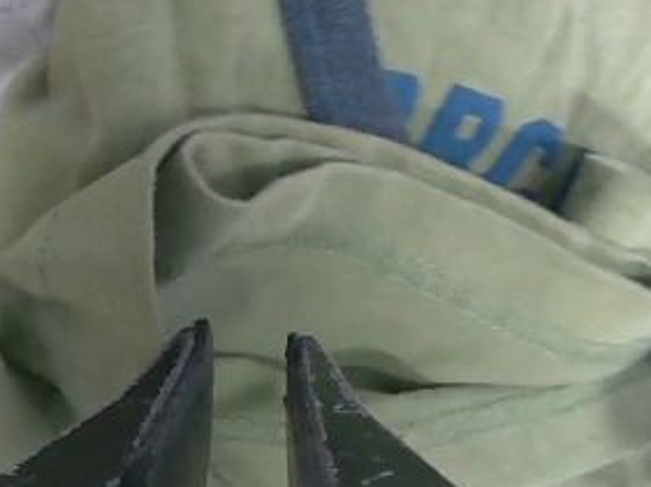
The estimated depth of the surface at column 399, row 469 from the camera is 4 in.
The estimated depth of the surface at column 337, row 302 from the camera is 7 in.
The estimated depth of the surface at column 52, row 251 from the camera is 5 in.
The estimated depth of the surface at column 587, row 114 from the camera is 9 in.
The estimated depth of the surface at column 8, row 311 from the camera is 5 in.
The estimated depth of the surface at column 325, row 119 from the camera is 7 in.
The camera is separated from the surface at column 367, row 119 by 7 in.
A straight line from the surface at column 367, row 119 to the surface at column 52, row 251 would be 3 in long.
